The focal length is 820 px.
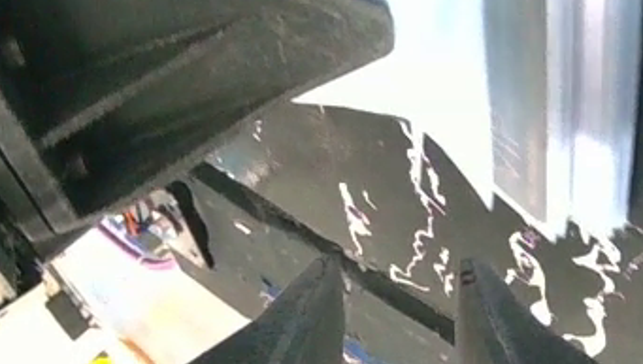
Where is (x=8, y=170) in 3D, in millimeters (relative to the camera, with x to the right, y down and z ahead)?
(-55, -2, 151)

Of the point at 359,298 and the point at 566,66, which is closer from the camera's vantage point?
the point at 566,66

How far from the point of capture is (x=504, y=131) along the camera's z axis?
179 mm

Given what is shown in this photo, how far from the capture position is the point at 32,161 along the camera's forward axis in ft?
0.495

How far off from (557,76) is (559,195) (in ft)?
0.103

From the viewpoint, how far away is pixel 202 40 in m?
0.162

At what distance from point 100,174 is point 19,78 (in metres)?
0.028

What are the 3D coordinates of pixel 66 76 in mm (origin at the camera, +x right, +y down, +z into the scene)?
(-47, -20, 159)

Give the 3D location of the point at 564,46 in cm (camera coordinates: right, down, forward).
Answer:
(4.6, -2.6, 15.1)

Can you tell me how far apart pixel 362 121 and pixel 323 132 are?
0.085 ft

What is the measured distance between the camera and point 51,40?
0.504ft

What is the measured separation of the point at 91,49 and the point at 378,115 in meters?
0.099

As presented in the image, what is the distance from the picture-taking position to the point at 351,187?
0.283m

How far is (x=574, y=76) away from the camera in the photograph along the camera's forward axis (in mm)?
156

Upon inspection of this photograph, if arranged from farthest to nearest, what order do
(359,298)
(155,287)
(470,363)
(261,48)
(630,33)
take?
1. (155,287)
2. (359,298)
3. (261,48)
4. (630,33)
5. (470,363)

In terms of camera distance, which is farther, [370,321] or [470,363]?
[370,321]

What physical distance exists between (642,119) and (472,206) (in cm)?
7.8

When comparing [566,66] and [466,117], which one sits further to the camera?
[466,117]

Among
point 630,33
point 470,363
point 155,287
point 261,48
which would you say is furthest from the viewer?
point 155,287

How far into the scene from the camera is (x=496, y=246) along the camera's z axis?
23.8 centimetres

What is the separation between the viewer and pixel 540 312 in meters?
0.245

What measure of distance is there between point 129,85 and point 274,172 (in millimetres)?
165

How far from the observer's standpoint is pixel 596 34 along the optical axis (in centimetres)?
14.6
